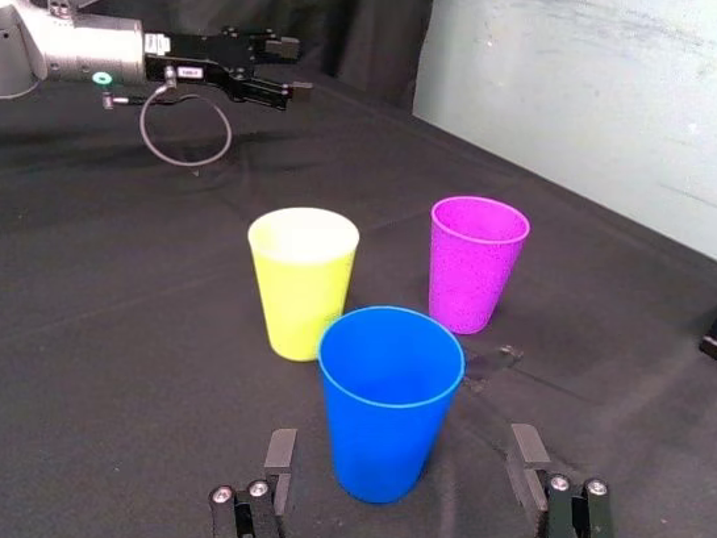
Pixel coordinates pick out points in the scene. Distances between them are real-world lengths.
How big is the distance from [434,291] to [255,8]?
72.7cm

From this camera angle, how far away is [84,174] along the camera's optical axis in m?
0.53

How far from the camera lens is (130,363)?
1.047 ft

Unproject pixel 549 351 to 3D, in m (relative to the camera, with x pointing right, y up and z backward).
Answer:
(0.132, -0.058, -0.354)

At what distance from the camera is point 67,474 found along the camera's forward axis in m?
0.26

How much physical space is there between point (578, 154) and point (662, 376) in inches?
23.44

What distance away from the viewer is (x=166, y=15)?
840mm

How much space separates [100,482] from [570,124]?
0.84 metres

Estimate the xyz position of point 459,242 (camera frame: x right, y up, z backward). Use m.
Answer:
(0.062, 0.016, -0.317)

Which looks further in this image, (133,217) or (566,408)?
(133,217)

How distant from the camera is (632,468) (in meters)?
0.28

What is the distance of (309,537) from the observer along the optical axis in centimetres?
23.6

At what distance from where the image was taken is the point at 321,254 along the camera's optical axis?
1.086 ft

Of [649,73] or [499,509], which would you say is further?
[649,73]

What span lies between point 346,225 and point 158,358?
0.14m

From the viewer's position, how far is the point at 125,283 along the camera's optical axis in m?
0.39

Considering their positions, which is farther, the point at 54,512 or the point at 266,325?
the point at 266,325
